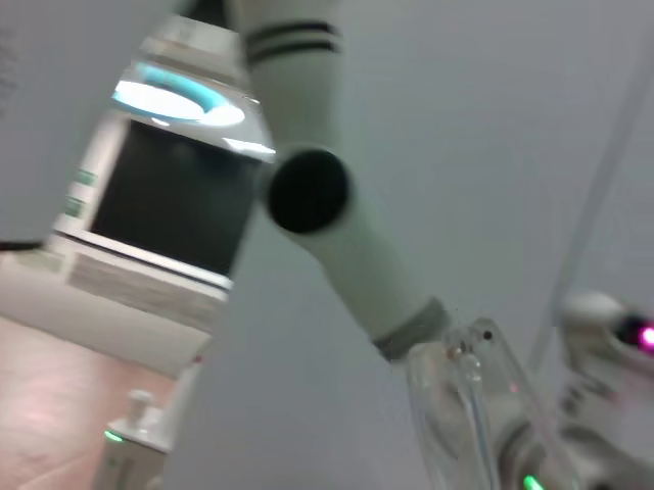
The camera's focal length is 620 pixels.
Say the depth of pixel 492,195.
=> around 76.8 centimeters
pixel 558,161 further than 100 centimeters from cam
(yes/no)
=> no
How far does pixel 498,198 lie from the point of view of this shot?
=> around 76.6 centimeters
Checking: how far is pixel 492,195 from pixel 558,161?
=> around 9.0 centimeters
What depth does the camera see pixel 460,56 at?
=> around 80.4 centimeters
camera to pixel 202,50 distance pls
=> around 426.6 centimeters
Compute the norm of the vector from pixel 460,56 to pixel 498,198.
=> around 19.4 centimeters
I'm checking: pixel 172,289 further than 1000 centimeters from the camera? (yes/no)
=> no
